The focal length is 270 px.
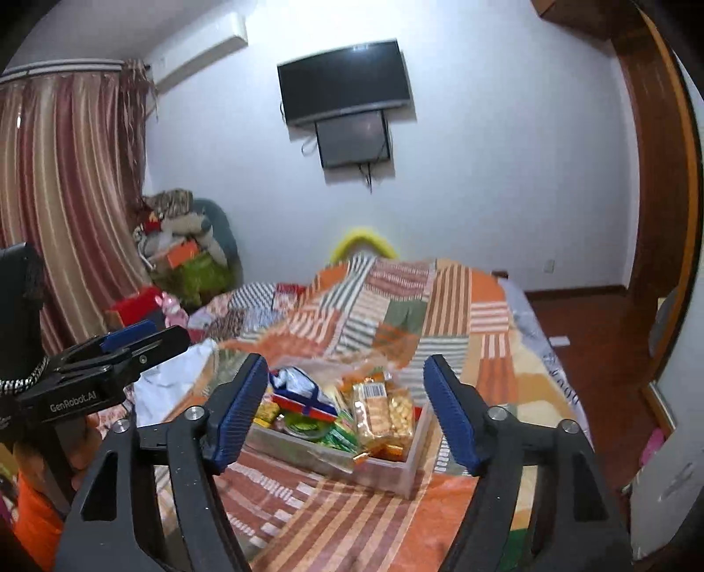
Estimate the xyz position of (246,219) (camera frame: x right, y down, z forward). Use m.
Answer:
(-0.669, -0.500, 1.743)

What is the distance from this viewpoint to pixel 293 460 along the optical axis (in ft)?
1.00

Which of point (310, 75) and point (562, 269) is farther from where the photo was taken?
point (562, 269)

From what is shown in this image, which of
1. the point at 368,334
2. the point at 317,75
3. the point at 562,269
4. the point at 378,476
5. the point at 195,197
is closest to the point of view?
the point at 378,476

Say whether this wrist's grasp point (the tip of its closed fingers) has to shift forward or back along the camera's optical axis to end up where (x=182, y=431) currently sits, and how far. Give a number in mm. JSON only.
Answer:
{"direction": "back", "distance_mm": 63}

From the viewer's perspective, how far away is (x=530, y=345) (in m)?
0.52

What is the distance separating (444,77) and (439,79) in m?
0.03

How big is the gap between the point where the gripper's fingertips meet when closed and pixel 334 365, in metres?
0.29

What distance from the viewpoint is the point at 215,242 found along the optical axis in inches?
65.26

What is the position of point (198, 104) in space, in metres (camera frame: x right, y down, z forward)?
(-1.051, -1.361, 1.414)

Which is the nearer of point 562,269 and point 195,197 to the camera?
point 562,269

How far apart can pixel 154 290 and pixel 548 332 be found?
6.978 feet

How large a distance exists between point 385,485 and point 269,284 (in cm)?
104.6

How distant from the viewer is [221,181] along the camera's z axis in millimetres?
1652

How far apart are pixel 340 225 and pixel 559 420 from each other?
1.54 meters

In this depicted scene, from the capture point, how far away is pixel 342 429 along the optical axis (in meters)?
0.29

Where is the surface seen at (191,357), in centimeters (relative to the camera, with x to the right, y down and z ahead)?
(-51.6, 22.0, 80.0)

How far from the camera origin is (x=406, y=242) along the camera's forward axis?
1.61 metres

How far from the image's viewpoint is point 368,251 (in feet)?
5.42

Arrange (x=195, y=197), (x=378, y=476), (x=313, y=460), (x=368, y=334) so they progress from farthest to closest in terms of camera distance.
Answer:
1. (x=195, y=197)
2. (x=368, y=334)
3. (x=313, y=460)
4. (x=378, y=476)

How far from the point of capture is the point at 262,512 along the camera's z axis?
23.4 centimetres

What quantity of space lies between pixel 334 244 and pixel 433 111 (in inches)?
40.51

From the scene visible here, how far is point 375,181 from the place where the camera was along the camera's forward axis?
4.853 ft

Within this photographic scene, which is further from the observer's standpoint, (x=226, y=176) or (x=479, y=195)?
(x=226, y=176)

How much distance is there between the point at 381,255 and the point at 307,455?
145.2 centimetres

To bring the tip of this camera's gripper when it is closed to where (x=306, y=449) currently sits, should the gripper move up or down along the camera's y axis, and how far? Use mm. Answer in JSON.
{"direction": "down", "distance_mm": 145}

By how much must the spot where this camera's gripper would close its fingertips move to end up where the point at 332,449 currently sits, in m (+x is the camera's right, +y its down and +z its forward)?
(-0.013, 0.130, 0.126)
